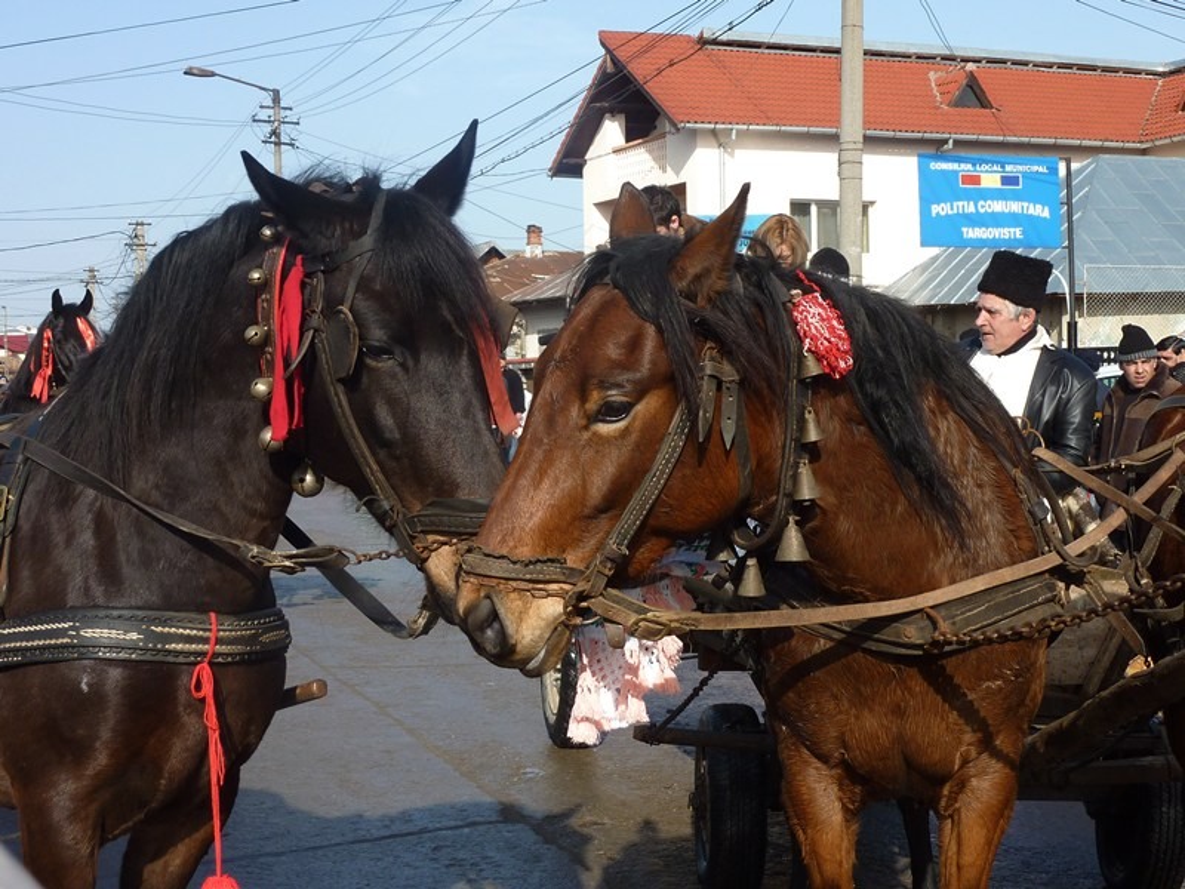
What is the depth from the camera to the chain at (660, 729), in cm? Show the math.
Edges: (633, 738), (716, 675)
True size across the view ≈ 29.5 cm
Apparent size = sqrt((716 - 633)^2 + (738 - 675)^2) = 104 px
Focal length ≈ 1640 px
Distance = focal length * true size / apparent size = 1640 * 29.5 / 104 = 465.2 cm
